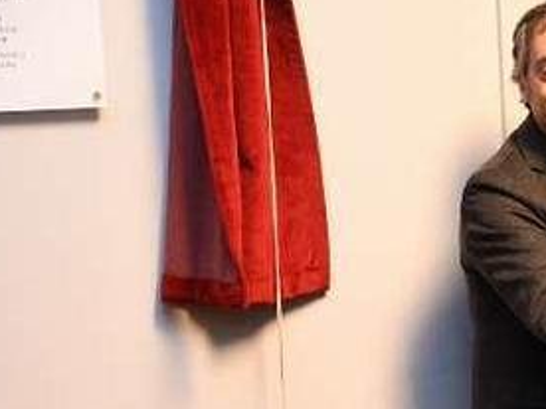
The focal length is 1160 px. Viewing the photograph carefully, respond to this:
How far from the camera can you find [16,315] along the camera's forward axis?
1.83 meters

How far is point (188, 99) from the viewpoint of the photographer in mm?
1870

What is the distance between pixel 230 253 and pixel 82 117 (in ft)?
1.00

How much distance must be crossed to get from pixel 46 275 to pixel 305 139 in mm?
455

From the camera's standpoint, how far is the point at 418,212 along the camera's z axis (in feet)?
6.77

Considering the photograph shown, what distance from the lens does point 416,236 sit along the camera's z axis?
206 cm

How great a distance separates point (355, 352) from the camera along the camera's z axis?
2019mm

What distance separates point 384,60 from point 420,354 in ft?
1.73

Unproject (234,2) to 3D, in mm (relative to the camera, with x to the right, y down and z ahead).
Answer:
(-54, -308, 1850)

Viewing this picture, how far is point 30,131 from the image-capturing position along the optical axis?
1845 millimetres

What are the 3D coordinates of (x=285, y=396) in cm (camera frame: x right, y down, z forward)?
(2, 32, 197)

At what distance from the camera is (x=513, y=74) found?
2021mm

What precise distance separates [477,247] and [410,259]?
29 centimetres

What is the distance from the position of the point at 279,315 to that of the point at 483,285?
340 mm

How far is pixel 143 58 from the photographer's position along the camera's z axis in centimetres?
189

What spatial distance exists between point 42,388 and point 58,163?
1.12ft

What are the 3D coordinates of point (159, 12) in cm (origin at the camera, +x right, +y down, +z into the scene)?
(-17, -30, 190)

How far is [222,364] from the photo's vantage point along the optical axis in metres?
1.94
